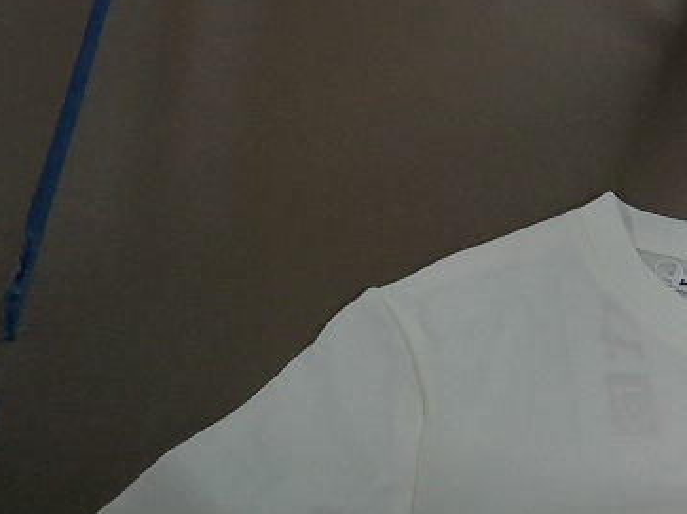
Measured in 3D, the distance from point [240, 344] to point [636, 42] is 29 cm.
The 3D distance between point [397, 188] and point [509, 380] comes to 12 cm.
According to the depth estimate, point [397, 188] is 44 cm from the camera.
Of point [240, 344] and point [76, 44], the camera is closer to point [240, 344].
